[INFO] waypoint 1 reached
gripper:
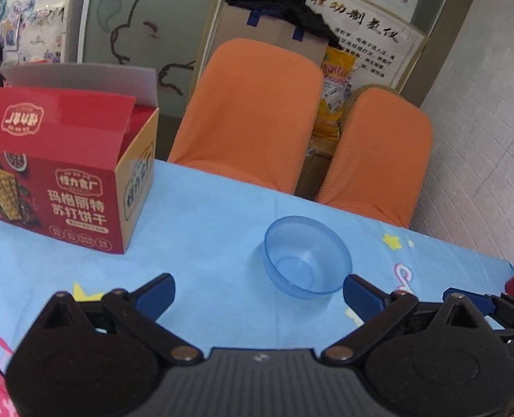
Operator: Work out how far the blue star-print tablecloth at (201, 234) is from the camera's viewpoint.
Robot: 291 mm.
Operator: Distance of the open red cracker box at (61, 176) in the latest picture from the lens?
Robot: 170 mm.
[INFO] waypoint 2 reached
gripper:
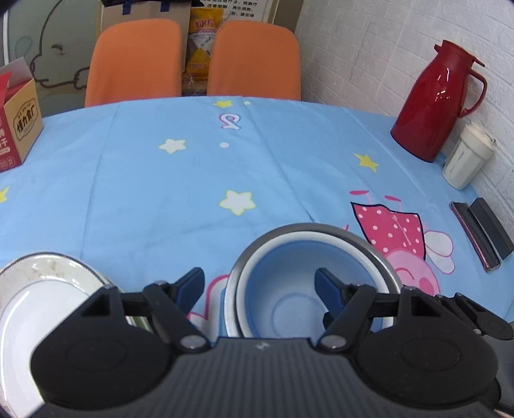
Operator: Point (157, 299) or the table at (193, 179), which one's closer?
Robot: Point (157, 299).
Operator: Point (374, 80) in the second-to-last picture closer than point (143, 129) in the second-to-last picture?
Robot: Nope.
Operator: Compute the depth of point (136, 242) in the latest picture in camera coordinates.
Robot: 198 mm.
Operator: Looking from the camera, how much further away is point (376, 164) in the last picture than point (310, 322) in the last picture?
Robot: 201 mm.
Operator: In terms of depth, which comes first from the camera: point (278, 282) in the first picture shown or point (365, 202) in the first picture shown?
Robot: Point (278, 282) in the first picture shown.
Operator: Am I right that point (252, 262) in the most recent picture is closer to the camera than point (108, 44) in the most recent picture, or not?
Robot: Yep.
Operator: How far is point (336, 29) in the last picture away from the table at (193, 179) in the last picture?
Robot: 962 mm.
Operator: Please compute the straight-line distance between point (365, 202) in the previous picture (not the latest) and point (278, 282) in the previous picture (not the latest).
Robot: 711 mm.
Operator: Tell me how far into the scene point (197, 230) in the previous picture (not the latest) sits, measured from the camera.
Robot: 294 mm.
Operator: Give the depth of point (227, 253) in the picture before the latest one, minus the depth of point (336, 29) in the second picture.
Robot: -472 mm.
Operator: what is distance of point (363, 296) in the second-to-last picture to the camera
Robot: 114 mm.
